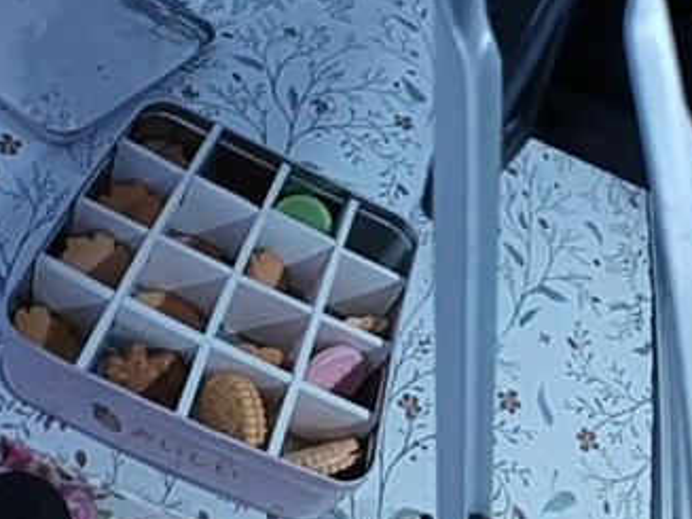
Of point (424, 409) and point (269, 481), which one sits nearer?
point (269, 481)

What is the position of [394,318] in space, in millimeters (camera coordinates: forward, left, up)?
(388, -26, -32)

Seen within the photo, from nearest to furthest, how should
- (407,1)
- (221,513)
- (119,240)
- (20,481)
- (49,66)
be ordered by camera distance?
(20,481)
(221,513)
(119,240)
(49,66)
(407,1)

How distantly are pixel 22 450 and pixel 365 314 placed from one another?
0.199m

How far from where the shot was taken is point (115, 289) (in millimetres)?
347

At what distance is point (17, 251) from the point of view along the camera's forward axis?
14.55 inches

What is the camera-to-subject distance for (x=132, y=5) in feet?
1.733

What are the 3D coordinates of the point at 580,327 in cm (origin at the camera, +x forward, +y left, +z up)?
(51.9, -17.4, -5.3)

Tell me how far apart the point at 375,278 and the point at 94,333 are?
16.0 cm

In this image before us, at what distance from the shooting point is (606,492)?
1.420ft

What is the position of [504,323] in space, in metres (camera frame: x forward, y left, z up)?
(0.491, -0.109, -0.045)

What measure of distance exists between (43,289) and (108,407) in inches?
2.70

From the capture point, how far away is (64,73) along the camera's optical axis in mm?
455

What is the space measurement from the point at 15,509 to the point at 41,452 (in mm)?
30

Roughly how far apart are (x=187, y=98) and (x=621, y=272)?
0.381 m

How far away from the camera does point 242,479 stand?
322mm

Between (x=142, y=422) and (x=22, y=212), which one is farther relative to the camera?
(x=22, y=212)

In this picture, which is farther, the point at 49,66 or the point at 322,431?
the point at 49,66

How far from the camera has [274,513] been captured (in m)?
0.338

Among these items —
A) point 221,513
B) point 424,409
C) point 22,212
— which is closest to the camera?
point 221,513

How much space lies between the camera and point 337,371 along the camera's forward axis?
36.0cm

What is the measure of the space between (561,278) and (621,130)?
38.9 cm

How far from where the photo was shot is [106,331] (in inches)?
12.22
